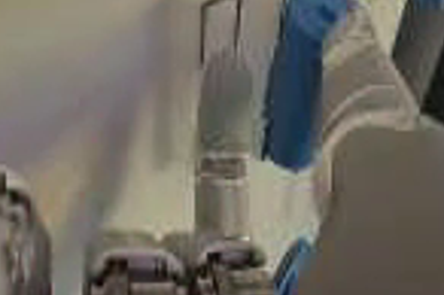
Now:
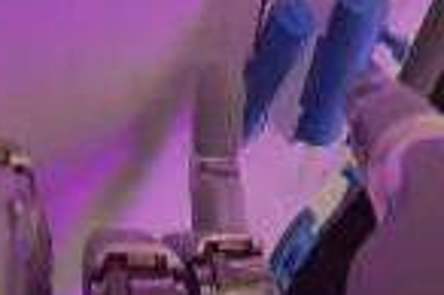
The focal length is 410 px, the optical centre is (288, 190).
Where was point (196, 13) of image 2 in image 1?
[143, 30]
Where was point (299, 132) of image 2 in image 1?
[266, 149]
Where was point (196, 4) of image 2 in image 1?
[141, 21]
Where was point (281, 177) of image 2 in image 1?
[265, 204]
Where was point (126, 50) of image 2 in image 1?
[72, 72]
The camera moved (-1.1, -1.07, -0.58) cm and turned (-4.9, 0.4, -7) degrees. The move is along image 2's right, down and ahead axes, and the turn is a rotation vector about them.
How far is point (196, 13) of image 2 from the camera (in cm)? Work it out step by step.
Match in image 1: (143, 30)
Lens distortion: too large to triangulate
Estimated depth ≈ 11.6 cm
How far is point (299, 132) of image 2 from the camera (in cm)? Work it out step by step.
Match in image 1: (266, 149)
Lens distortion: too large to triangulate
Estimated depth ≈ 18.2 cm
